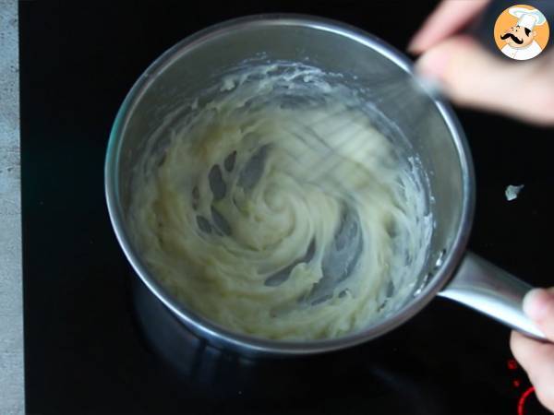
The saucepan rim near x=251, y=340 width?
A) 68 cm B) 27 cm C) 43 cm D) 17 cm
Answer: D) 17 cm
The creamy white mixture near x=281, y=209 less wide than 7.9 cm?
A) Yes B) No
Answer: B) No
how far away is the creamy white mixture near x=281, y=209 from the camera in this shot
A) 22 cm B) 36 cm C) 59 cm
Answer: C) 59 cm
